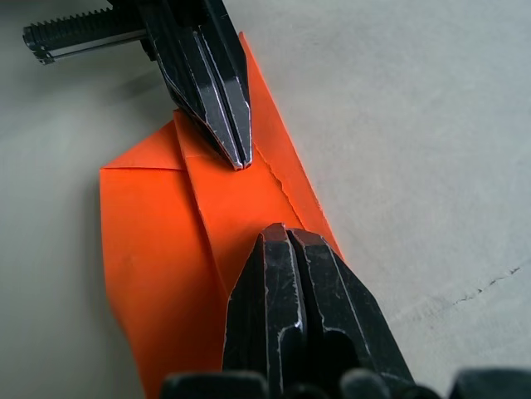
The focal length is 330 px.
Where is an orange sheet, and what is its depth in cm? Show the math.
Position in the image: (183, 218)
Opposite edges: (104, 258), (302, 170)
Size in the image = √((302 − 104)² + (258 − 170)²) = 217 px
Actual size ≈ 7.5 cm
Depth = focal length × actual size / size in the image = 330 × 7.5 / 217 = 11.4 cm
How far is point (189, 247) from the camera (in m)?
0.107
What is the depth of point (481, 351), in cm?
8.4
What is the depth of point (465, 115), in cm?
11.8
